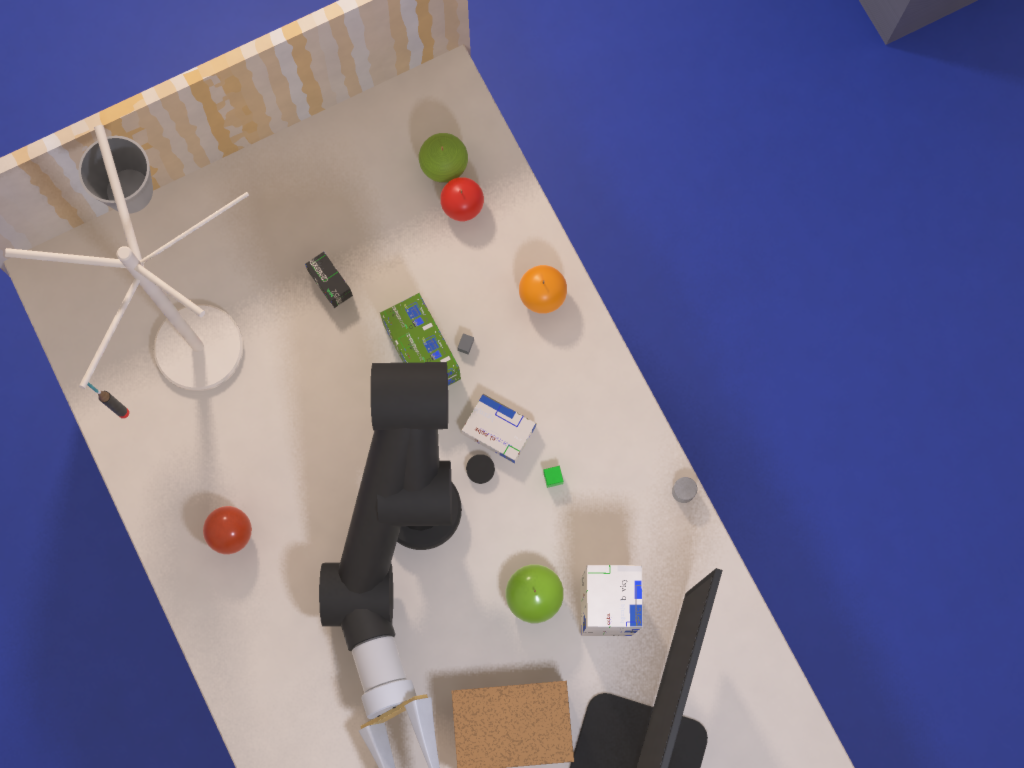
Input: Say the depth of the ball seen at (227,530). Report lengths in metres. No need to be exact.
Output: 2.2 metres
Input: Tell me how far into the scene pixel (688,761) sits, measured from the camera. Report lengths in metres. No need to be exact.
Output: 2.2 metres
Input: How far apart, point to point, are the marker seen at (113,404) and the ball seen at (227,530) (metres)? No need to be exact.
Output: 0.3 metres
Input: Could you estimate how far the box seen at (498,428) is from the camera (metres)? No need to be exact.
Output: 2.3 metres
Input: i need the depth for pixel (110,521)
Report lengths in metres. No need to be exact.
Output: 2.9 metres
